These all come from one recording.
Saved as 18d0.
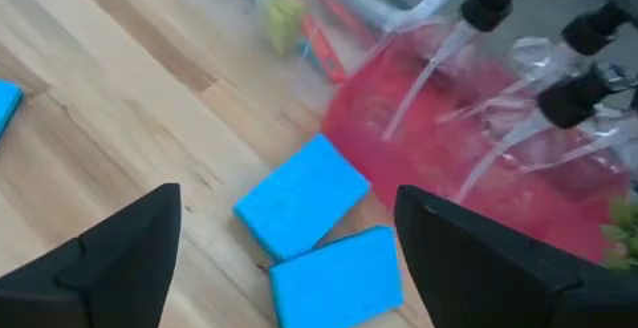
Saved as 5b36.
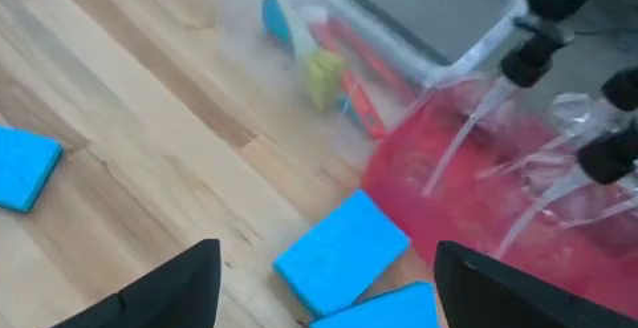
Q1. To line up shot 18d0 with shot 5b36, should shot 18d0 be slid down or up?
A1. Down

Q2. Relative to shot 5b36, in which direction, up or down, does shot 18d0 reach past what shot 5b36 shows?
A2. Down

